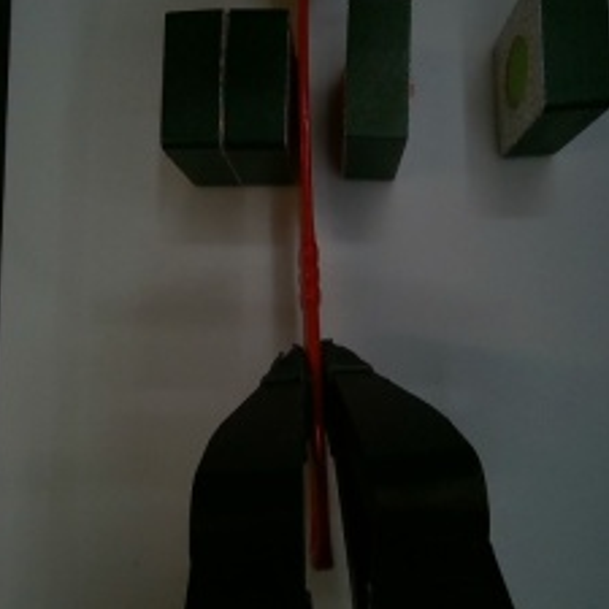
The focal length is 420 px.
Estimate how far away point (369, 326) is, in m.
0.139
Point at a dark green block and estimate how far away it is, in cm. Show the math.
Location: (377, 58)
Edge pixels: (344, 85), (407, 87)
Size in pixels = √((407 − 344)² + (87 − 85)²) = 63 px
Real size ≈ 1.6 cm
Distance = focal length × real size / size in pixels = 420 × 1.6 / 63 = 10.7 cm
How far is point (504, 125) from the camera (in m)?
0.133
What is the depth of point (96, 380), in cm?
14.5
